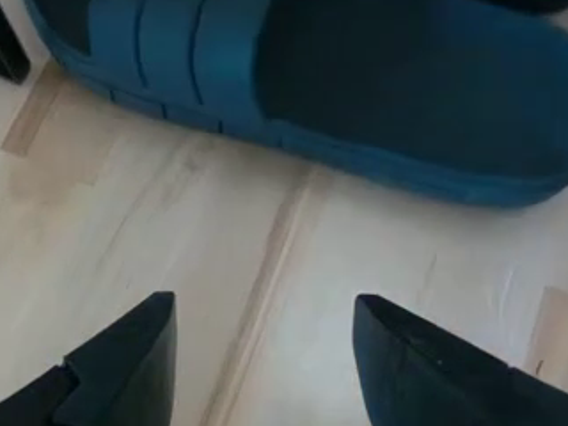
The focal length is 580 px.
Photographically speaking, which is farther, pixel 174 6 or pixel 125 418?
pixel 174 6

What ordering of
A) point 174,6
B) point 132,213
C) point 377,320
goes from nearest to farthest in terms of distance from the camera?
point 377,320
point 174,6
point 132,213

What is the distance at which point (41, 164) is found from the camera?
8.77 inches

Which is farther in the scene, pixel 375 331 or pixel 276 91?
pixel 276 91

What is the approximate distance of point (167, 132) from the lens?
23.2 cm

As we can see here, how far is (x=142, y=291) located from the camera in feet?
0.696

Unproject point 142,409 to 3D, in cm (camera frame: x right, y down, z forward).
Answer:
(-1.9, 2.7, 7.6)

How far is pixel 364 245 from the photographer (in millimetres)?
226

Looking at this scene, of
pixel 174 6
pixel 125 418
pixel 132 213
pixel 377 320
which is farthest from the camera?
pixel 132 213

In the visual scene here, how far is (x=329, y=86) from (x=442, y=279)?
0.084 metres

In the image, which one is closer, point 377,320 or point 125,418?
point 125,418

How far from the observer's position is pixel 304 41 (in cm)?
21.8

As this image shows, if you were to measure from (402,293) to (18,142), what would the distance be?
0.163 meters

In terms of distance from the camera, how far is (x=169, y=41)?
0.193 meters

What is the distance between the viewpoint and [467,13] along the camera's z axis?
0.229 m

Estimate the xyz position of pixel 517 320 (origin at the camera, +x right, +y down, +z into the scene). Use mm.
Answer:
(85, 40, 223)

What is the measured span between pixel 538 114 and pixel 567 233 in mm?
50

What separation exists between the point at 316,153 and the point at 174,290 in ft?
0.242

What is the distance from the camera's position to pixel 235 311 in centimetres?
21.4

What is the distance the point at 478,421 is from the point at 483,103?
0.558 feet

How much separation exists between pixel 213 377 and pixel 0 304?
85mm

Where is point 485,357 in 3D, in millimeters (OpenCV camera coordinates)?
(27, 20, 81)

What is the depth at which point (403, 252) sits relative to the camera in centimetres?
22.7
